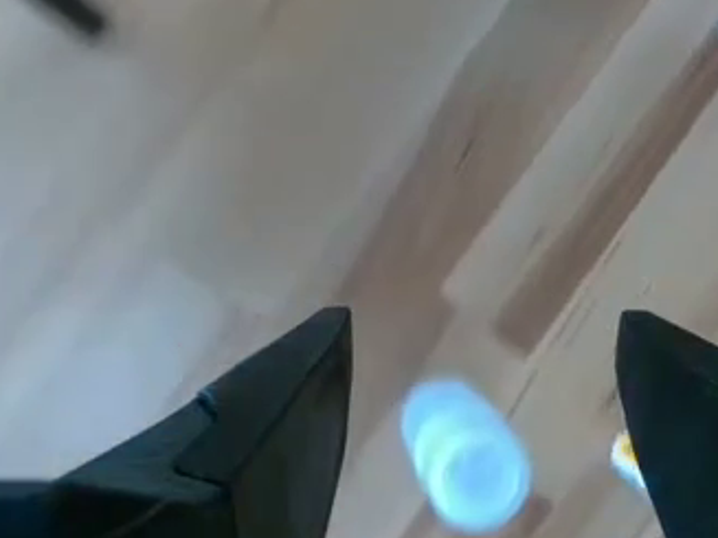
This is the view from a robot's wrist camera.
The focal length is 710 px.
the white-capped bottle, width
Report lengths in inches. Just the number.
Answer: 1.3
